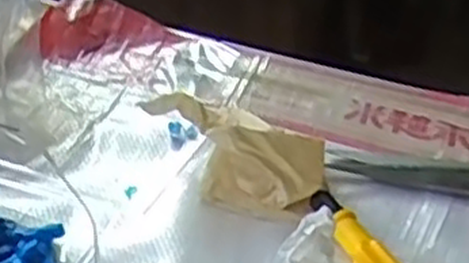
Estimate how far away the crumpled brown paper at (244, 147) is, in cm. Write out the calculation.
Edge pixels: (141, 107), (325, 176)
Real size ≈ 11.0 cm
Size in pixels = √((325 - 141)² + (176 - 107)²) = 197 px
Focal length ≈ 830 px
Distance from the camera = focal length · real size / size in pixels = 830 · 11.0 / 197 = 46.3 cm
